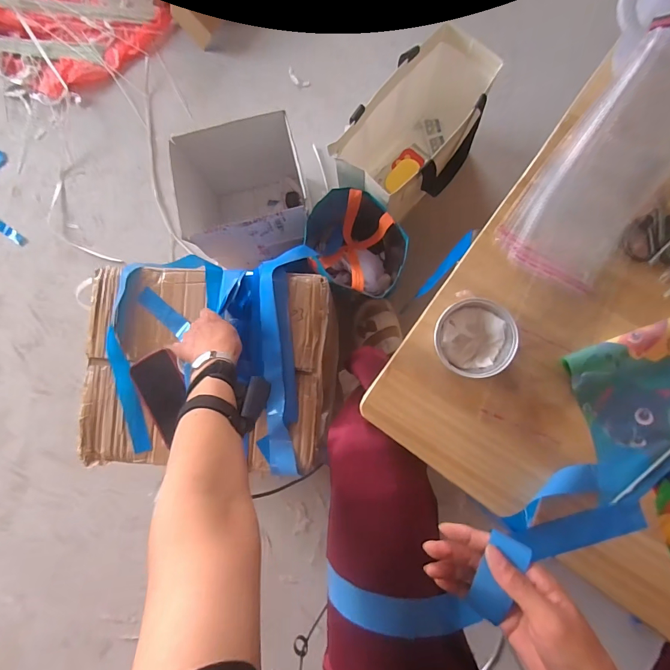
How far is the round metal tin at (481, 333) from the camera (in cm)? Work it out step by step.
Opposite edges: (433, 338), (519, 338)
Actual span ≈ 9.2 cm
Span in the image = 519 − 433 = 86 px
Focal length ≈ 380 px
Depth = focal length × actual span / span in the image = 380 × 9.2 / 86 = 40.7 cm
